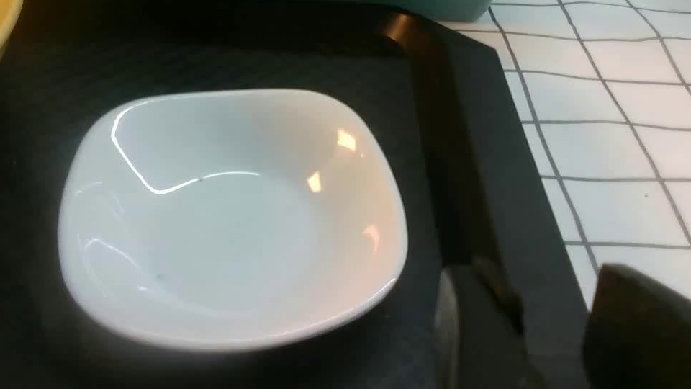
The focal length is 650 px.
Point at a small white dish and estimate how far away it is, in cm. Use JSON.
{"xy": [233, 235], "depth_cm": 24.8}
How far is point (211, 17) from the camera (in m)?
0.354
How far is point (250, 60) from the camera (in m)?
0.328
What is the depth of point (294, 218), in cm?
25.6
